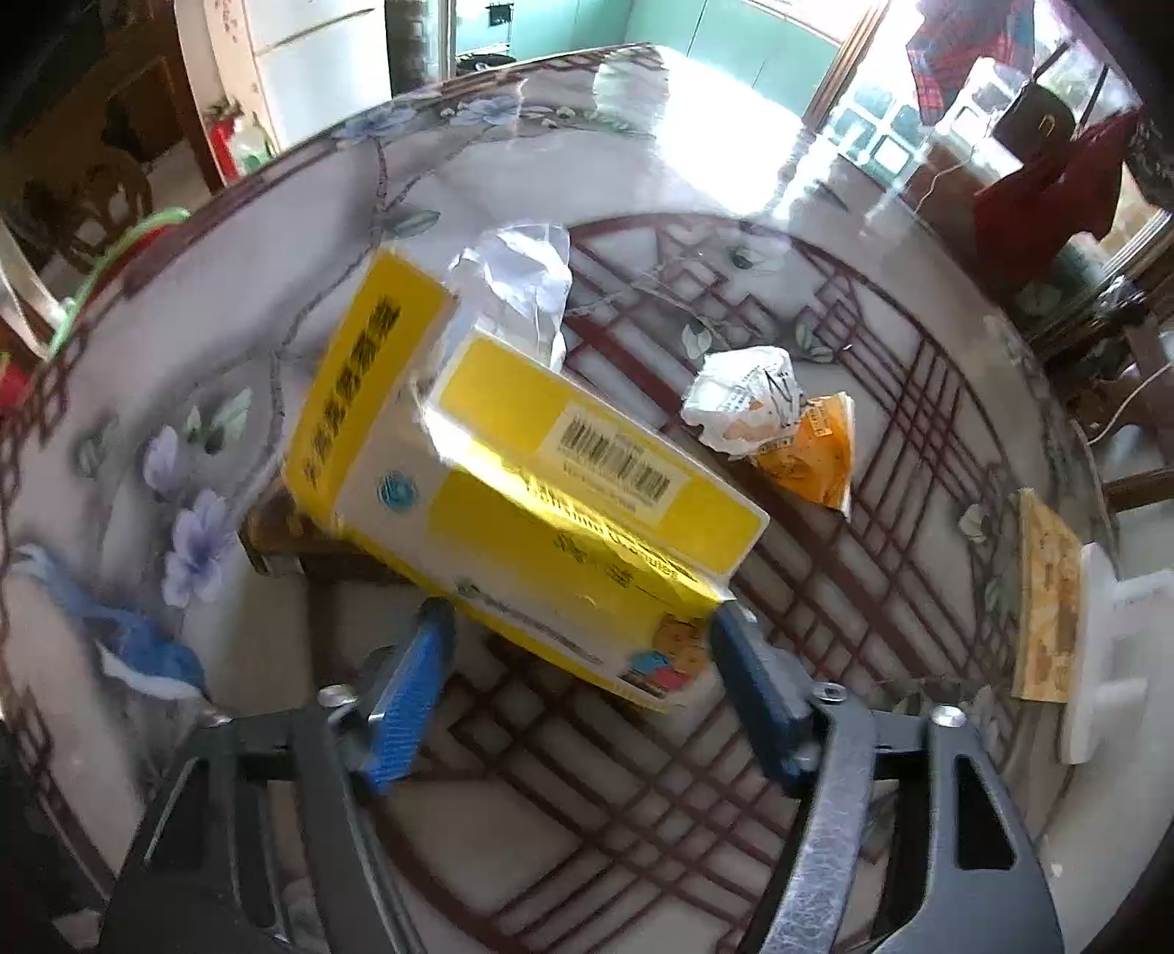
gripper aperture needed for the yellow-and-white cardboard box seen at x=507, y=492? Roughly is fine. 64mm
Of the two, the yellow-and-white cardboard box seen at x=507, y=492 and the orange packet seen at x=813, y=461, which one is farther back? The orange packet
